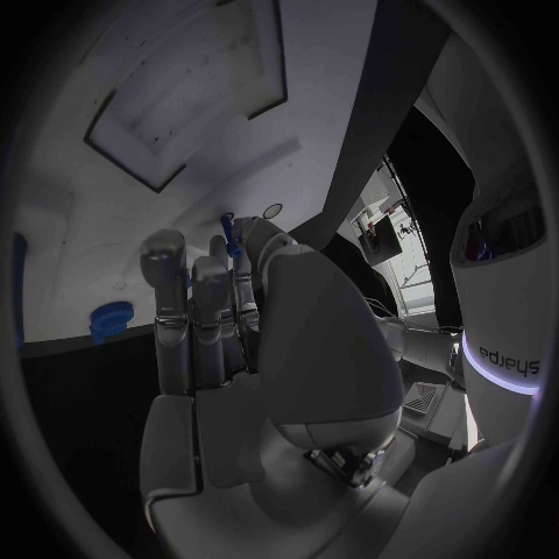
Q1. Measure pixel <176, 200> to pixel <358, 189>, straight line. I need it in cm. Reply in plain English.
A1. About 28.5 cm apart.

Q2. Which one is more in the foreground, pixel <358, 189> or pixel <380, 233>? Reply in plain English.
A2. That would be pixel <358, 189>.

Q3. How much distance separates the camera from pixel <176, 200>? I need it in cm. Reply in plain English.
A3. The depth is 8.8 cm.

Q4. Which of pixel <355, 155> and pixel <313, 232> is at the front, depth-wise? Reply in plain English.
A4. Pixel <355, 155> is closer to the camera.

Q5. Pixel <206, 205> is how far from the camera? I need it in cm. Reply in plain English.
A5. Close to 10.6 cm.

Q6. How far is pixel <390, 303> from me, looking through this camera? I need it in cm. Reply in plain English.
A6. 126.2 cm or so.

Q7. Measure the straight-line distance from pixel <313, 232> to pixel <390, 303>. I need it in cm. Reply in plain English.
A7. Estimated: 138.2 cm.

